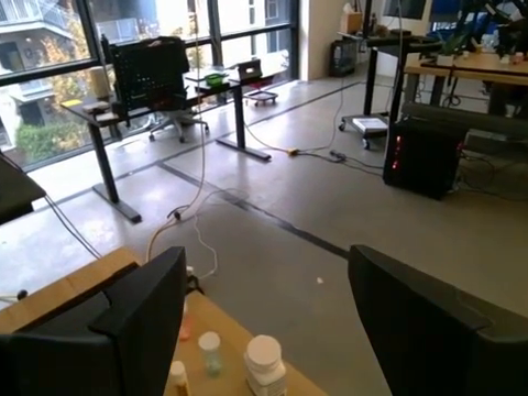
end effector aim correction toward the white cap at pixel column 208, row 341: 0.051 m left and 0.272 m down
fingertip plane to the white cap at pixel column 208, row 341: 0.263 m
the white bottle at pixel column 265, row 366 distance (gripper tips): 0.335 m
